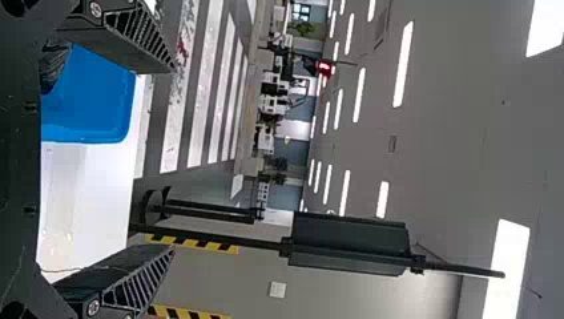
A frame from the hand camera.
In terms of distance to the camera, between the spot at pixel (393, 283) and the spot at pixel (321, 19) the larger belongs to the spot at pixel (321, 19).
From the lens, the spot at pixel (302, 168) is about 11.28 m away.
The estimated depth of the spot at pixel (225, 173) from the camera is 5.25 m.
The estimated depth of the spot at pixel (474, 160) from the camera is 2.39 m.
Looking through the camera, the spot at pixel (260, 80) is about 6.79 m away.
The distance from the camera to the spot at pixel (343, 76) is 8.15 m.
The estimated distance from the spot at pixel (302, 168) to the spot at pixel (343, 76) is 4.25 m.
